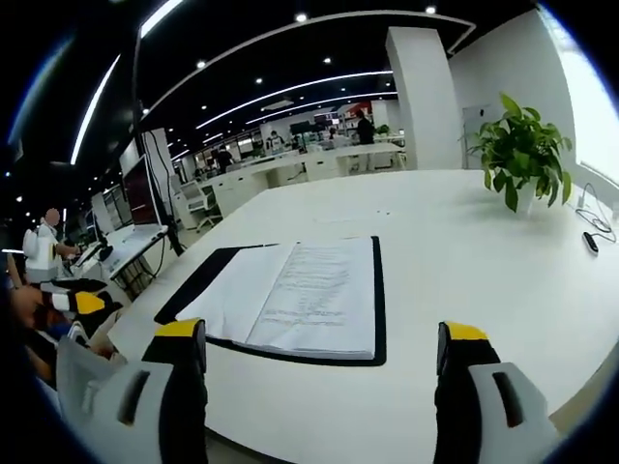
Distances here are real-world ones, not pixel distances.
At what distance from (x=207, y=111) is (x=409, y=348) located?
19.461 ft

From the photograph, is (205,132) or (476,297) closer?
(476,297)

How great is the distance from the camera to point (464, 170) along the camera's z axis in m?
0.91

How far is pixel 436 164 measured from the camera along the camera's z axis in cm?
233.1

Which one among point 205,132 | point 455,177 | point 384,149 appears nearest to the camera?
point 455,177

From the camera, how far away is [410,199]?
0.65 metres

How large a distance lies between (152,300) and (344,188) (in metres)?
0.86

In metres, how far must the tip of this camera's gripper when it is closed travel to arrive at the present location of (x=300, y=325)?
0.17

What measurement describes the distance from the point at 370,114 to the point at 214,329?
6.89m

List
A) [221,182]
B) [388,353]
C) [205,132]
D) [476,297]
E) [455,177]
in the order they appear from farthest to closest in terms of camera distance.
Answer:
[205,132] > [221,182] > [455,177] > [476,297] > [388,353]

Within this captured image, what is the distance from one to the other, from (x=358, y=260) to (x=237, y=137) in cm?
626.3

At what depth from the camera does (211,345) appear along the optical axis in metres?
0.27

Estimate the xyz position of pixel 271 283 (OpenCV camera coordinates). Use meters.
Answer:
(-0.090, 0.090, 0.384)

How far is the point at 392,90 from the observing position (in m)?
4.90

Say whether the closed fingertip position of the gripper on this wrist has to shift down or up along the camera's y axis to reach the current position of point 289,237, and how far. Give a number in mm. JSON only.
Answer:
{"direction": "up", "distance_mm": 62}

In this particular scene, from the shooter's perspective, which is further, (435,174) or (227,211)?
(227,211)

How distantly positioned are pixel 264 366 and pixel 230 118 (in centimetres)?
640.1

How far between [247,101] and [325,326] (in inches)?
228.33

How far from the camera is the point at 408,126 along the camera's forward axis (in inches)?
91.68

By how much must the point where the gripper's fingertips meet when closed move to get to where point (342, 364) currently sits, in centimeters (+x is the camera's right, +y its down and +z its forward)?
(2.8, 9.8, 9.4)

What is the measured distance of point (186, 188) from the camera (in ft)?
9.37

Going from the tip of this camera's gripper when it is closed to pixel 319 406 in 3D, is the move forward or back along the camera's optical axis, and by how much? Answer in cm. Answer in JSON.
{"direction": "forward", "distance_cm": 4.7}

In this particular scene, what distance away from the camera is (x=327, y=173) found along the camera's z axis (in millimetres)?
2396

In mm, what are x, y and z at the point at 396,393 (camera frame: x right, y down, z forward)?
(88, 176, 167)

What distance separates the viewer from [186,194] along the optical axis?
9.502 ft

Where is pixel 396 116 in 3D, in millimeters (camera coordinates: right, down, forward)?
(2528, -3900, 5404)

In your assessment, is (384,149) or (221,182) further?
(221,182)
